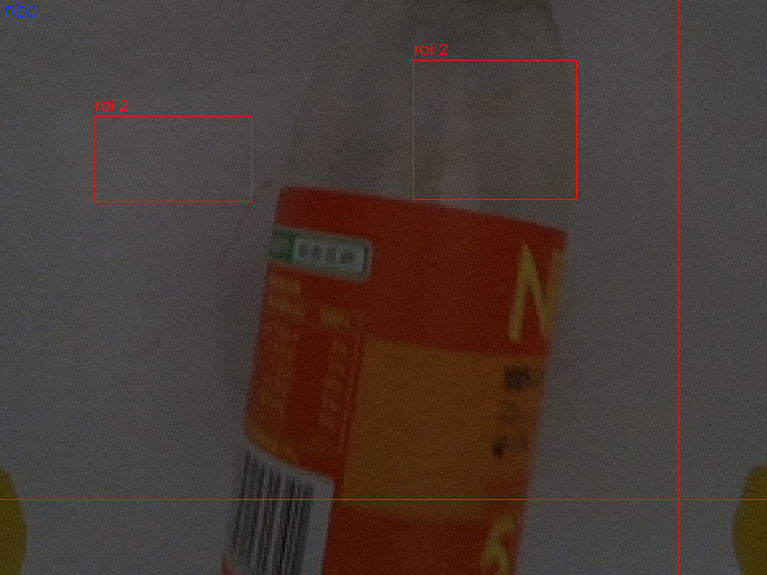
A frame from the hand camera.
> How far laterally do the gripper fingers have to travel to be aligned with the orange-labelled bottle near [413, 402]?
For the orange-labelled bottle near [413, 402]: 0.2 in to the right.
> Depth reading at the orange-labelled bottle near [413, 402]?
About 4.8 in from the camera.
